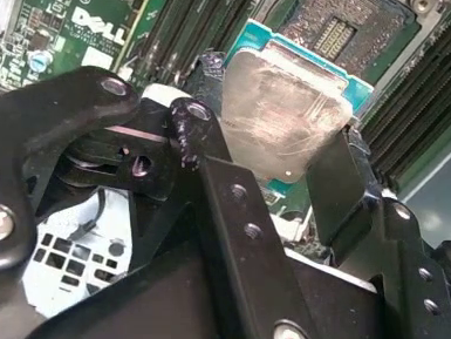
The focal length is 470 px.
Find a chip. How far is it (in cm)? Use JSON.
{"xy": [281, 106], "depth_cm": 14.4}
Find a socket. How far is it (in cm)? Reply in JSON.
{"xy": [346, 19], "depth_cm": 21.5}
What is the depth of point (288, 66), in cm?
13.7
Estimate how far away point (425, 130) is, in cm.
25.2
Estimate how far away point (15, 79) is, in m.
0.24
